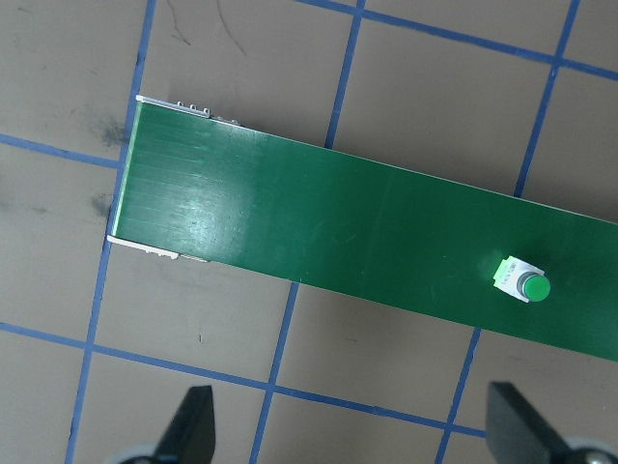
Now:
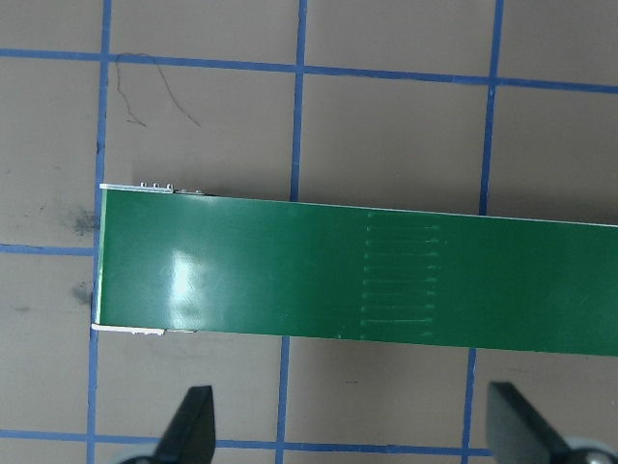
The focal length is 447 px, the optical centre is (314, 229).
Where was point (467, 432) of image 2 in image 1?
[455, 409]
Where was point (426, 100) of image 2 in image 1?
[483, 68]
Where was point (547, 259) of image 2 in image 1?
[574, 254]
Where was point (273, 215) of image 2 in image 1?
[306, 158]
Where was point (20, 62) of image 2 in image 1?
out of view
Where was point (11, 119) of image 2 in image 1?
[54, 13]
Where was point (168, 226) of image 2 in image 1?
[198, 151]
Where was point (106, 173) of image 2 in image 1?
[143, 87]
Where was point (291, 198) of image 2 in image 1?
[325, 145]
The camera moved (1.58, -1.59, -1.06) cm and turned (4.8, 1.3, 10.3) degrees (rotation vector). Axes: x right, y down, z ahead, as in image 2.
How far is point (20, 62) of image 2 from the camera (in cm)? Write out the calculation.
Match in image 1: out of view, so can't triangulate
Depth by eye ≈ 54.7 cm
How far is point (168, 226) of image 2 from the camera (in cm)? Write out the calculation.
Match in image 1: (198, 151)
Lens distortion: small
With the camera's turn undone = (198, 151) rotated by (-4.8, -1.3, -10.3) degrees = (180, 211)
Disparity in y = 211 − 226 = -15 px
Pixels from centre = 211 − 229 = -18 px
Depth = (focal length × move down − pixels from centre × move ahead) / disparity = (447 × (-1.59) − (-18) × (-1.06)) / (-15) = (-710.73 − 19.08) / (-15) = -729.81 / (-15) = 48.7 cm
